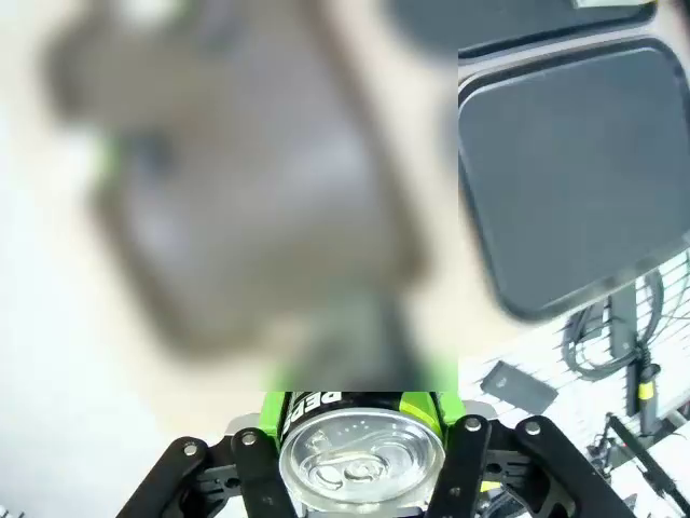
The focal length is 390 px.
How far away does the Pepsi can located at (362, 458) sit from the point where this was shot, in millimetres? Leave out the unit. 110
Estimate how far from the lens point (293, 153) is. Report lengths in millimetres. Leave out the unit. 335
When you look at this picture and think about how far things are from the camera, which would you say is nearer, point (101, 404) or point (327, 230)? point (327, 230)
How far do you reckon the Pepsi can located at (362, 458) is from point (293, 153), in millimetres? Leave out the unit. 279
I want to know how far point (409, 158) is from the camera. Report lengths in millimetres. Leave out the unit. 341
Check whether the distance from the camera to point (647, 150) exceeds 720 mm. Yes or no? No.
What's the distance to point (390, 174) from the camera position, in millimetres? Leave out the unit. 344
